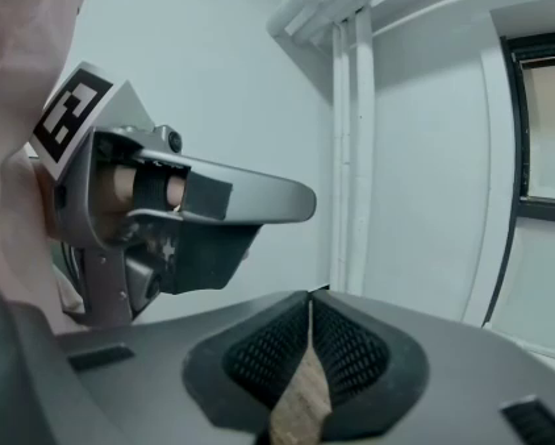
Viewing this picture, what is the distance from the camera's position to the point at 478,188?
57.5 cm

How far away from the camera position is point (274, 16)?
2.794ft

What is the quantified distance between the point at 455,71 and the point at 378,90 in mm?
464

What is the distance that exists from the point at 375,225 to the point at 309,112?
2.888 feet

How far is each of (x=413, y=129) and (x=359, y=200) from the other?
1.538ft

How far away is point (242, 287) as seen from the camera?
1319 mm

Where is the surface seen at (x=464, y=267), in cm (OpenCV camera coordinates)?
(83.4, 24.2, 67.5)

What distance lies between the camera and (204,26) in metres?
0.829

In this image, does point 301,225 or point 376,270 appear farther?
point 301,225

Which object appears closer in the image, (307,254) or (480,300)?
(480,300)

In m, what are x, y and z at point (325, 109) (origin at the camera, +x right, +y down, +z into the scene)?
(0.331, -0.812, 1.271)

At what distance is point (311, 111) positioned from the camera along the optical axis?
1233mm

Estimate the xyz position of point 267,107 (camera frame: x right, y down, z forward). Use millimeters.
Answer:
(-79, -702, 1112)

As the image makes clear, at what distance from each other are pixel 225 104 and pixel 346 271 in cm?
119.5

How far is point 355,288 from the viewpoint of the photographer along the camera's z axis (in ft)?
3.516

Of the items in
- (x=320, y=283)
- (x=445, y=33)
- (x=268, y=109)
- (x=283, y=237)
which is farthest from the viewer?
(x=320, y=283)

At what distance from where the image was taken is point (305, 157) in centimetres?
129.4

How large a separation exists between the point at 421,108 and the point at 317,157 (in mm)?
746

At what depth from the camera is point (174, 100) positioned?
0.905 meters

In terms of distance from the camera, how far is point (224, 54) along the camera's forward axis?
0.927 m

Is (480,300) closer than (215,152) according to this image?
Yes

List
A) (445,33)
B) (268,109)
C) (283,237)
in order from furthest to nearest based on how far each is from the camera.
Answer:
(283,237), (268,109), (445,33)

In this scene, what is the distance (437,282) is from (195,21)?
1.962 meters
